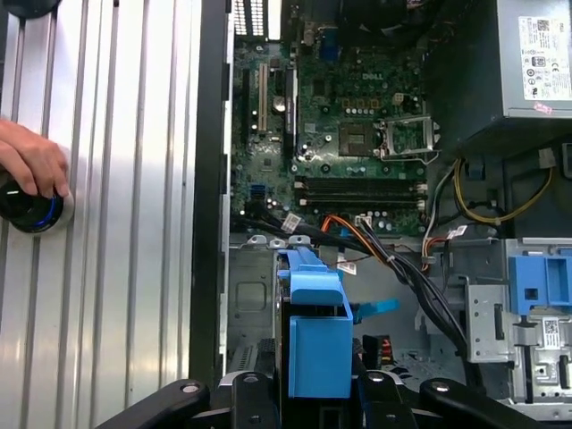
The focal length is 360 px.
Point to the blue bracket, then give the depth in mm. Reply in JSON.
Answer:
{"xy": [317, 335], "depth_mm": 113}

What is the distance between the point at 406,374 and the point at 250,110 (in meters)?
0.349

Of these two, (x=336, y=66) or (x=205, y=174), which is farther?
(x=336, y=66)

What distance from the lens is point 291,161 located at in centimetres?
43.4

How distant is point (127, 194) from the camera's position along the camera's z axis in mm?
443

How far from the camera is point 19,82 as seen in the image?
45.5cm

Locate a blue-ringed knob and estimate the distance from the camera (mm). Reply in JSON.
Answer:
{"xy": [31, 210], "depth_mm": 388}

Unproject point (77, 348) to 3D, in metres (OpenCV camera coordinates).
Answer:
(-0.249, 0.156, 0.423)

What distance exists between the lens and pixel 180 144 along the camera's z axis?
45.2cm

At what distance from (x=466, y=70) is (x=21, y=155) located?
0.479 m

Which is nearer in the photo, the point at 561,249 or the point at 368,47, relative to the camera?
the point at 561,249

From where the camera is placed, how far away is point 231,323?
1.394 feet

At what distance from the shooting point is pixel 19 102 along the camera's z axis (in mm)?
450

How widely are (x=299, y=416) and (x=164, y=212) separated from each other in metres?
0.371

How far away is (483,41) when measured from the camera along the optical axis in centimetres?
33.4

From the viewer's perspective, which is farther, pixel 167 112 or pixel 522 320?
pixel 167 112

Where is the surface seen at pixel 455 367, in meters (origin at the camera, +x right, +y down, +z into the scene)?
(0.181, 0.157, 0.370)

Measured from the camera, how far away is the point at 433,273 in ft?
1.315

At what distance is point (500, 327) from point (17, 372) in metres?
0.514
